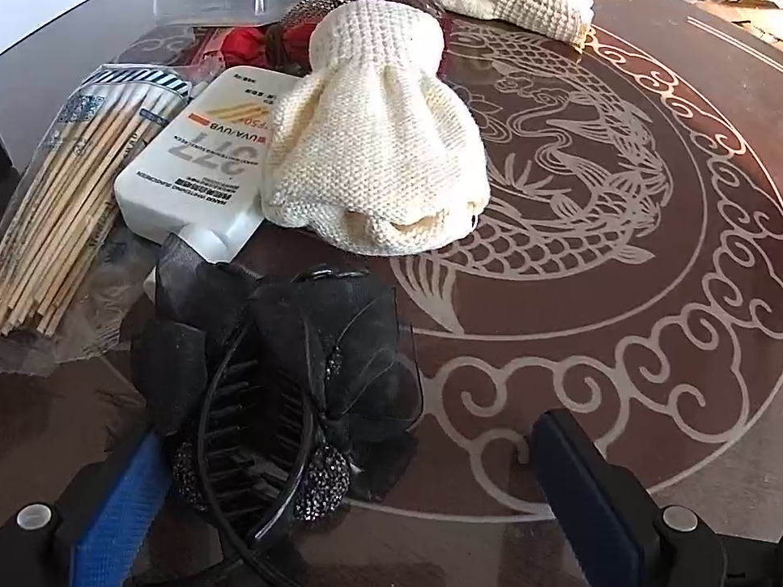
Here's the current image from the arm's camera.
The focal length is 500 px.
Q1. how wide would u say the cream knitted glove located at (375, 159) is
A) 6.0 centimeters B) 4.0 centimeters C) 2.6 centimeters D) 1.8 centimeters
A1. A)

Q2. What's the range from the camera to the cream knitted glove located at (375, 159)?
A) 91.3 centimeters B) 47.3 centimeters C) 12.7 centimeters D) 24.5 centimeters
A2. C)

